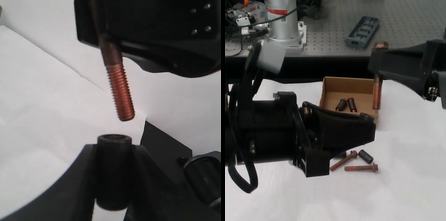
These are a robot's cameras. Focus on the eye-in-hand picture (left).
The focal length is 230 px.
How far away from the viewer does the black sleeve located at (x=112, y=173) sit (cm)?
approximately 10.4cm
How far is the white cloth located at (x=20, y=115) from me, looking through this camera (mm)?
approximately 496mm
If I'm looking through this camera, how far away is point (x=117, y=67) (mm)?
approximately 99mm
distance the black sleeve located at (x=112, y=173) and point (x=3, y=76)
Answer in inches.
approximately 21.3in
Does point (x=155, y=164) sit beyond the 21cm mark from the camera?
nope
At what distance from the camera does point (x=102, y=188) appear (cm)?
approximately 10.5cm
